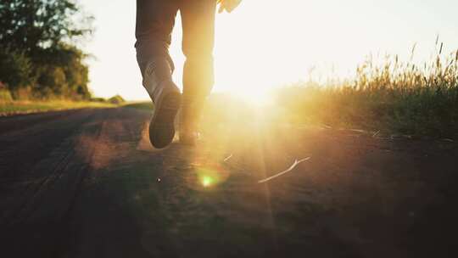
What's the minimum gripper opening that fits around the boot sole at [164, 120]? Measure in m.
0.092 m
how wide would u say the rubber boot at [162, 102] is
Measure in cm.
11.7 cm
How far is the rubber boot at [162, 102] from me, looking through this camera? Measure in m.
1.751 m
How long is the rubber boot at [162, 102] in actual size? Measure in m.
0.367 m
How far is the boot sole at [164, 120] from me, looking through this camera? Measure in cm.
180.1 cm
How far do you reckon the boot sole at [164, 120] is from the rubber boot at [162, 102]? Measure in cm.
9.0 cm
